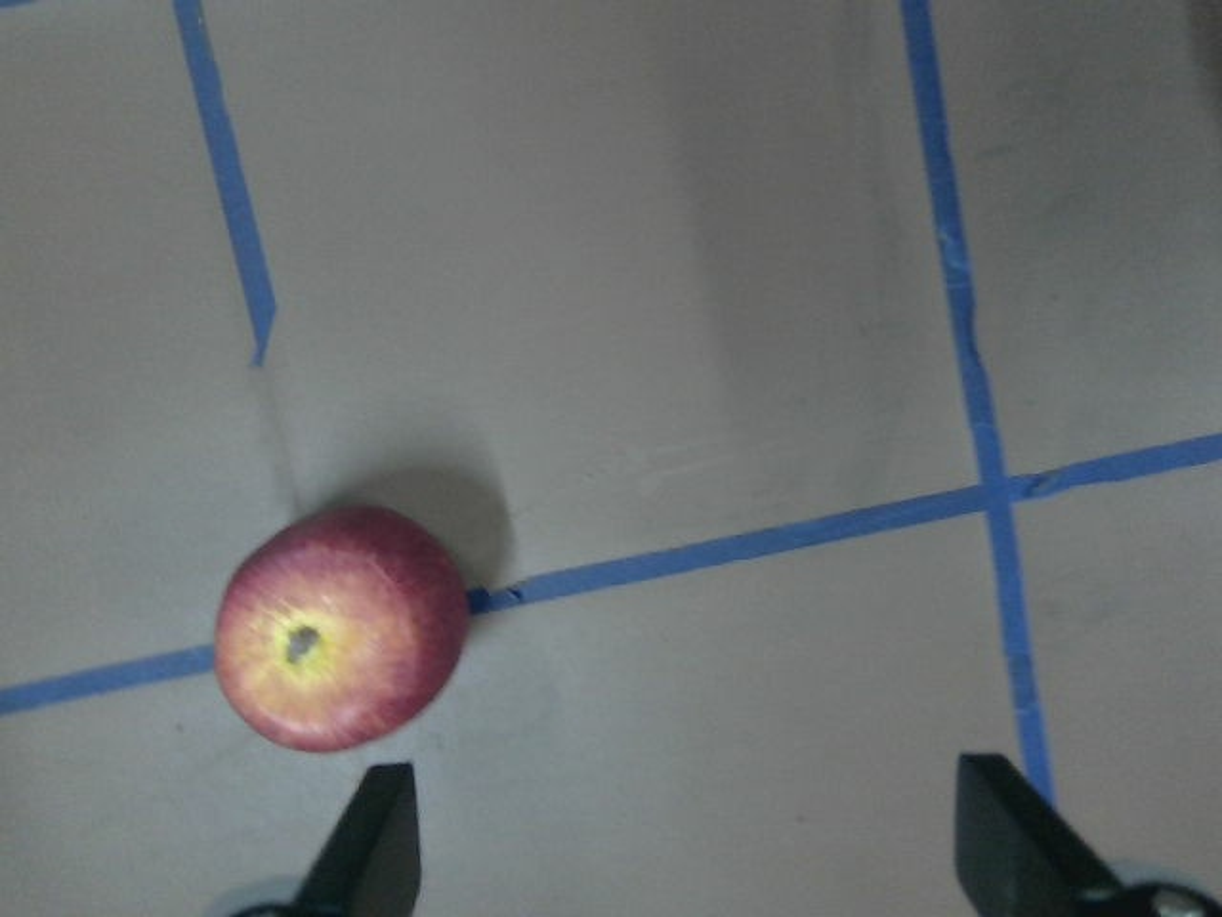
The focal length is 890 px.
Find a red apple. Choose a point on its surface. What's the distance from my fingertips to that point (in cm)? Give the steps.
Where the fingertips would meet: pixel (680, 778), depth ≈ 16.0 cm
Red apple: pixel (340, 621), depth ≈ 26.8 cm
Forward = object depth - fingertip depth = 26.8 - 16.0 = 10.8 cm
Right of the fingertips ≈ -9.4 cm
Down from the fingertips ≈ -0.8 cm
Distance = √(forward² + right² + down²) = √(10.8² + (-9.4)² + (-0.8)²) = 14.3 cm
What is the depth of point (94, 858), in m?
0.34
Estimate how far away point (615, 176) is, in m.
0.30
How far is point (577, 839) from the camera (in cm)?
33.9
